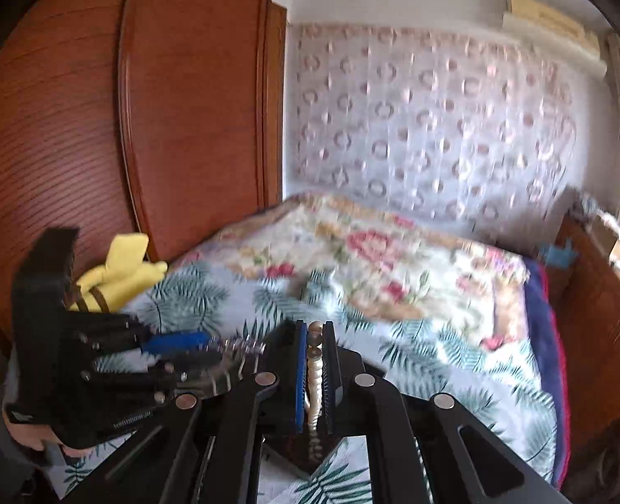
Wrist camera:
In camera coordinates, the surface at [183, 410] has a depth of 0.058 meters.
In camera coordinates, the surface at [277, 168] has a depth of 2.191 meters.
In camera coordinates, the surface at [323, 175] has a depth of 2.157 meters.
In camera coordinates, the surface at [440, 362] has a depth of 0.281 meters.
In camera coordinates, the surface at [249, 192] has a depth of 1.277 meters.
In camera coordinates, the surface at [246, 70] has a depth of 0.945 meters.
